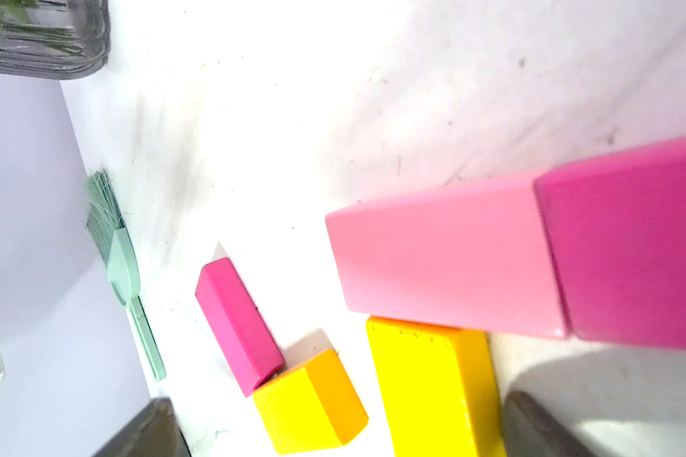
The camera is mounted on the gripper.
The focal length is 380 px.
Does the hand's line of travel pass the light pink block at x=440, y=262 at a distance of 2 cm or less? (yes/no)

no

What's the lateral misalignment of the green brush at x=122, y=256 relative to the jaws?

left 20.6 cm

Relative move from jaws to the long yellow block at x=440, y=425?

right 2.6 cm, down 0.4 cm and forward 0.1 cm

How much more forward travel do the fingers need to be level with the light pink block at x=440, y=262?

about 0.8 cm

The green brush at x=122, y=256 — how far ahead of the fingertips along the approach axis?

about 23.7 cm

